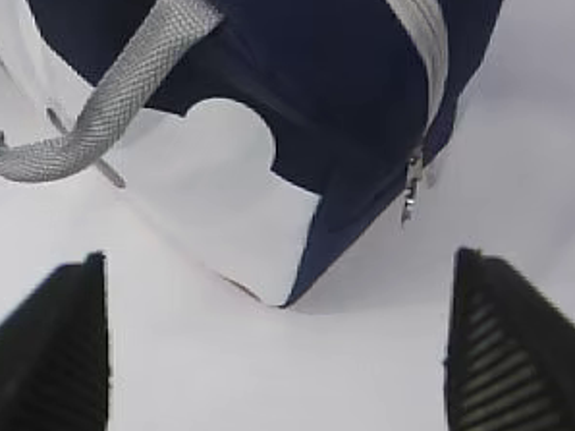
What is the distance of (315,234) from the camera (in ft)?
1.329

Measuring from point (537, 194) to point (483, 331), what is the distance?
43.3 centimetres

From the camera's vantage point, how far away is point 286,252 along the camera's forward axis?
0.423m

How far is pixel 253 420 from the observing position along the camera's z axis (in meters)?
0.470

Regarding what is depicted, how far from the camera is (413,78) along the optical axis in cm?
32.9

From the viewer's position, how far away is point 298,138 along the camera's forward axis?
346 millimetres

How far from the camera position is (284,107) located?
1.037 ft

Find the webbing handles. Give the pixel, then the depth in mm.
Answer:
(107,107), 321 mm

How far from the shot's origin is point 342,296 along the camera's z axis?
49.3 centimetres

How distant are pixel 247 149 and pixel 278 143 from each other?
0.018 m

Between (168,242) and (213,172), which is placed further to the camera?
(168,242)

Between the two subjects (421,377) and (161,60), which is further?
(421,377)

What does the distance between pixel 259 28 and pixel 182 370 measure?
0.748ft

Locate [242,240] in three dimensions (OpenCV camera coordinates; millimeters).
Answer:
(-20, 11, 428)

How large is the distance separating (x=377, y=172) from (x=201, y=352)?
167mm

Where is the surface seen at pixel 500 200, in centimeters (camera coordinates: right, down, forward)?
(11.6, -0.9, 51.8)

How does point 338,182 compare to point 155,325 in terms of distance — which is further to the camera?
point 155,325

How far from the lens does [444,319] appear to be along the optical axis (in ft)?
1.622
